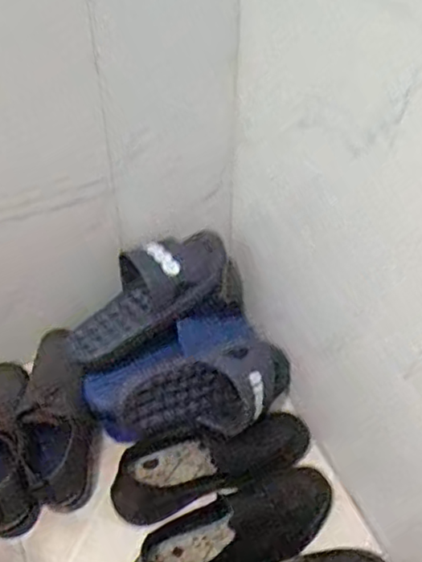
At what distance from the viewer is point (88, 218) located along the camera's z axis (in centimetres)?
87.8

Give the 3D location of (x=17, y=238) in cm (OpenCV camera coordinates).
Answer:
(-25.8, -5.3, 85.9)

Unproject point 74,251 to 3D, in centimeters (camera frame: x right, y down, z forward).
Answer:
(-19.2, -3.8, 90.4)

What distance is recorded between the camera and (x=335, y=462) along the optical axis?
2.821 feet

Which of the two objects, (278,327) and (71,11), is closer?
(71,11)

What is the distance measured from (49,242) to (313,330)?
38.0 cm

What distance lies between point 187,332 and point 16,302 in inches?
10.81

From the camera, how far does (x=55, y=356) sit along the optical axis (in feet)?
2.943

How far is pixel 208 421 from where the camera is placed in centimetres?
84.1

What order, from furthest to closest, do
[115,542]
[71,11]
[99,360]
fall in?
1. [99,360]
2. [115,542]
3. [71,11]

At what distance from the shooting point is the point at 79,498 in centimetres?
81.2

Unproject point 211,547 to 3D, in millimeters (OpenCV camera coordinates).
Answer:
(1, 333, 755)

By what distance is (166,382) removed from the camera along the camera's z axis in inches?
31.18

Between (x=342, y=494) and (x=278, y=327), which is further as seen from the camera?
(x=278, y=327)

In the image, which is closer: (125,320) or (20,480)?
(20,480)

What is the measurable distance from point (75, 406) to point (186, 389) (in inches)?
5.84

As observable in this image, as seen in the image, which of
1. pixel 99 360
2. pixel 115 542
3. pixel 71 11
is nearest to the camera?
pixel 71 11

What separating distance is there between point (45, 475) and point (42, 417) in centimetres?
8.3

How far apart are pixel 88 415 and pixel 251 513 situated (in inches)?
9.72

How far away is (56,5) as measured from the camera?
0.673 meters

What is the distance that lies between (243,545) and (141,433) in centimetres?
19.7

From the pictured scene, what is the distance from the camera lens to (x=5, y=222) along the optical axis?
83.3cm

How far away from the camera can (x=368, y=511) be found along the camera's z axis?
0.805 meters
